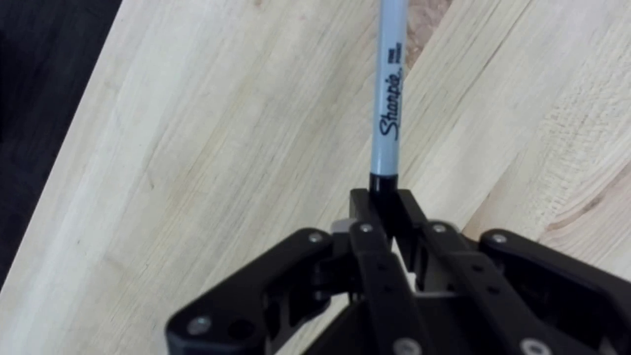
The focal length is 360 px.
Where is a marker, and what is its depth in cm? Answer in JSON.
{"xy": [382, 128], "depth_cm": 15.5}
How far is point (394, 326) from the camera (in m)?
0.074
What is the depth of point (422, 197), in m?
0.242
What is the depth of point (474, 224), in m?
0.240
